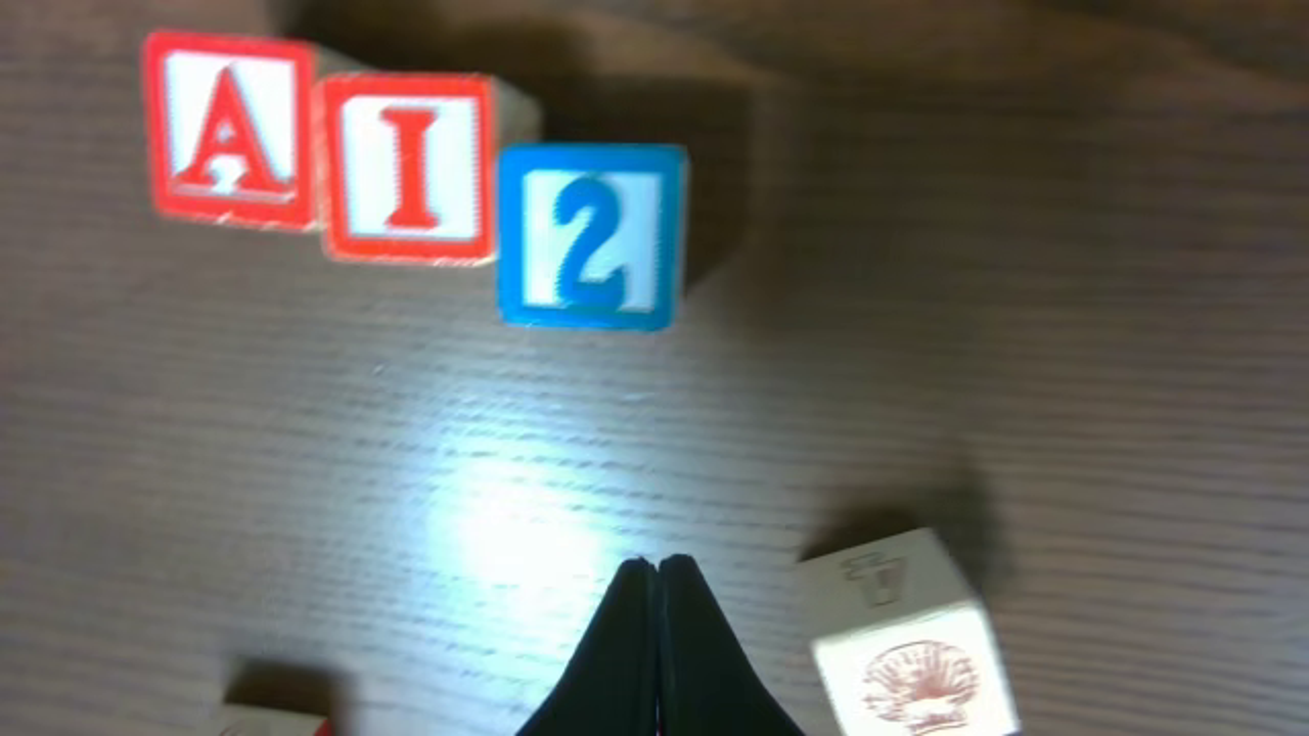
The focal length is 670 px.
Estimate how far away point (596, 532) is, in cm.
15.3
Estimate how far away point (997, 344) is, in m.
0.135
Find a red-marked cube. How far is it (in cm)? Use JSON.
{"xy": [230, 82], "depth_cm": 10.9}
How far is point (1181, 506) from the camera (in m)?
0.139
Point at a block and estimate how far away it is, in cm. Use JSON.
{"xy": [907, 651], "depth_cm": 12.1}
